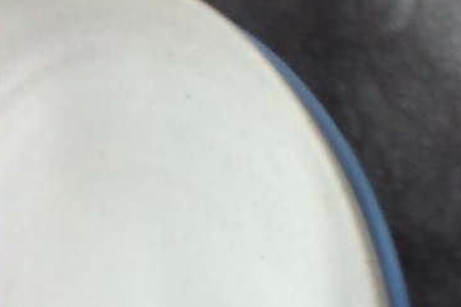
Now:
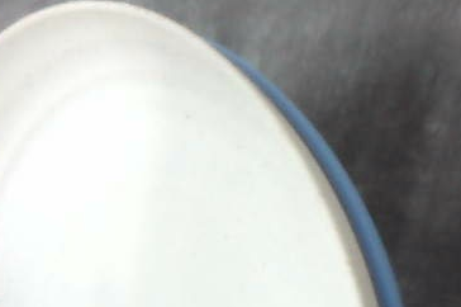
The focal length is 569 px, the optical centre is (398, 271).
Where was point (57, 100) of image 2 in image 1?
out of view
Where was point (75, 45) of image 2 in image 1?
out of view
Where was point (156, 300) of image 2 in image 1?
out of view
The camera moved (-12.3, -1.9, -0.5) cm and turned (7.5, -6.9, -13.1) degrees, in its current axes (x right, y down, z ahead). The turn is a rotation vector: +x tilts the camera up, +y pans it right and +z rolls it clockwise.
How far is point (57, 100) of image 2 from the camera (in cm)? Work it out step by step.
Match in image 1: out of view, so can't triangulate
Estimated depth ≈ 17.5 cm
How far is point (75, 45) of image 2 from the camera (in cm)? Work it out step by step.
Match in image 1: out of view, so can't triangulate
Estimated depth ≈ 16.1 cm
